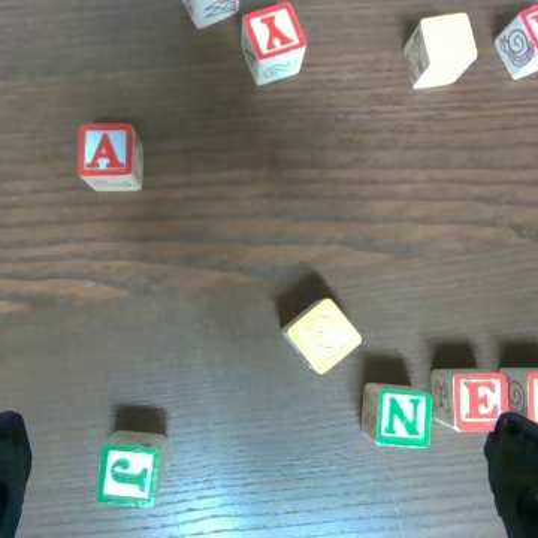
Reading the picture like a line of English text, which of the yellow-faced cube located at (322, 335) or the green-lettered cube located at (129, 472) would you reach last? the yellow-faced cube
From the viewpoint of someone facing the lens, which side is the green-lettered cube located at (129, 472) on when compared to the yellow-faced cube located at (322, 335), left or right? right
